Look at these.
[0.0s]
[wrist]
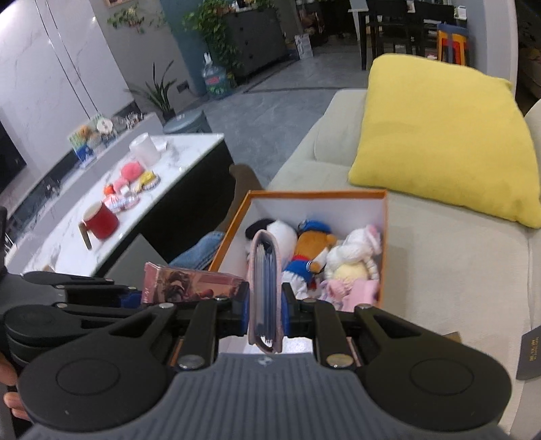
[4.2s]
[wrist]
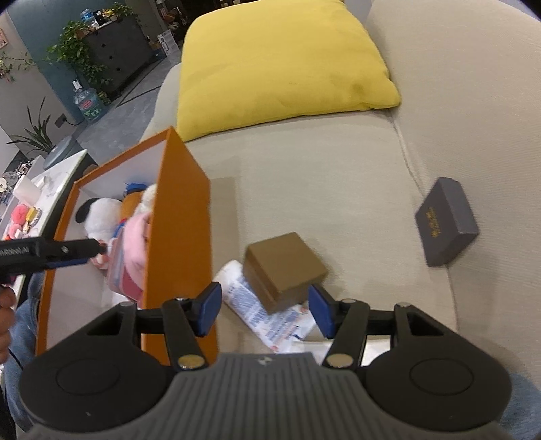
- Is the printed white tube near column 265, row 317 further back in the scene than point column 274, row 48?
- no
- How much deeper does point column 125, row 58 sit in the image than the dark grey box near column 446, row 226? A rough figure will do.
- 201cm
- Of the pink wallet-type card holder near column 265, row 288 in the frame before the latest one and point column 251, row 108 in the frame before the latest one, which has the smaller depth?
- the pink wallet-type card holder near column 265, row 288 in the frame before the latest one
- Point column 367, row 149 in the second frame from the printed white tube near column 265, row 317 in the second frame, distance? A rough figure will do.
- 27cm
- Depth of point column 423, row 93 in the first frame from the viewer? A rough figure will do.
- 39cm
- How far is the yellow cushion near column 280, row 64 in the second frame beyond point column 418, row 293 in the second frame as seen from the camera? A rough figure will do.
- 12cm
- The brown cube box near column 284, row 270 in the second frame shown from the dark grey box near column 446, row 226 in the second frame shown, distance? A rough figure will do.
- 16cm
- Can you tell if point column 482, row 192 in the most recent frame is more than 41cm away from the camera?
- no
